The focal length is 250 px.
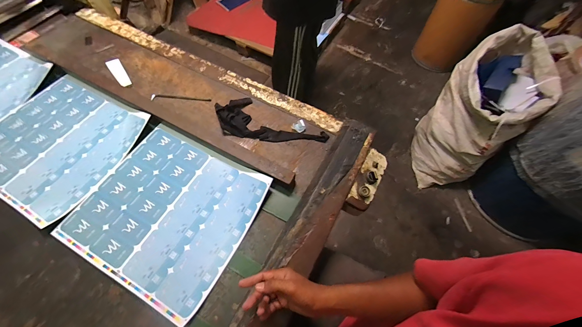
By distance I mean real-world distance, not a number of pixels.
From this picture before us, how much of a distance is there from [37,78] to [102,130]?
321 millimetres

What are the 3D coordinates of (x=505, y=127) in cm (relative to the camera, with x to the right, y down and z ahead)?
(94.0, -15.6, 107.4)

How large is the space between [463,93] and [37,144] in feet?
5.322

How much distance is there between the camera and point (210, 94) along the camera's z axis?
30.46 inches

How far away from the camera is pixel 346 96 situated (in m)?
1.821

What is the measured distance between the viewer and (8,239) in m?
0.552

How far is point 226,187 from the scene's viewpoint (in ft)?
2.066

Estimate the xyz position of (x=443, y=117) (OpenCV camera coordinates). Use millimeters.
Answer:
(809, -246, 1304)

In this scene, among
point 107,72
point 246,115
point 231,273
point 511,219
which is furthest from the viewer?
point 511,219

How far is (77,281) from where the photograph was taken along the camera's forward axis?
52.4cm

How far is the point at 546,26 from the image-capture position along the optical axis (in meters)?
1.683

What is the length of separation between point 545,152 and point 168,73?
4.890ft

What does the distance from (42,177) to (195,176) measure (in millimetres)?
382

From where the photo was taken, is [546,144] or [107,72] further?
[546,144]

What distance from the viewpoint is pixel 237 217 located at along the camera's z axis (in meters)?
0.596

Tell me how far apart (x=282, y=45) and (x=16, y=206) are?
1.071m

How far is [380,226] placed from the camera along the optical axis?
133.7 centimetres

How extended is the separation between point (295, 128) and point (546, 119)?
1.101 metres

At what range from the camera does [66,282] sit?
1.717 feet

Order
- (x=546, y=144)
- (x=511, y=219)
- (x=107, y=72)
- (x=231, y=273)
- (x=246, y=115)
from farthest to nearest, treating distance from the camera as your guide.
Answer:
(x=511, y=219), (x=546, y=144), (x=107, y=72), (x=246, y=115), (x=231, y=273)

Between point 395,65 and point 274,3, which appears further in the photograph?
point 395,65

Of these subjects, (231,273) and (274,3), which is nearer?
(231,273)

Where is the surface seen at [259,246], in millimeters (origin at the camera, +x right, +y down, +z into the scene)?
(-73, 192, 569)
